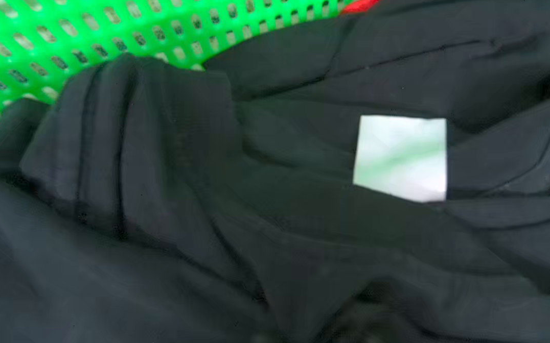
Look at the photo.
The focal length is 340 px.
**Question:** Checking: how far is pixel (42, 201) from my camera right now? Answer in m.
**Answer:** 0.114 m.

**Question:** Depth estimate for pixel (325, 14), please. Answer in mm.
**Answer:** 149 mm.

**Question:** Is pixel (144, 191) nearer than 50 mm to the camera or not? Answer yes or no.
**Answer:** No.

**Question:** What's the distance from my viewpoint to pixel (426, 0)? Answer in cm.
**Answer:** 12.6 cm.

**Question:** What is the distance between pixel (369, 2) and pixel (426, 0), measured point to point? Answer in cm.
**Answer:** 2.7 cm.

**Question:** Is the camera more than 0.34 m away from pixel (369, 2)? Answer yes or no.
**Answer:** No.

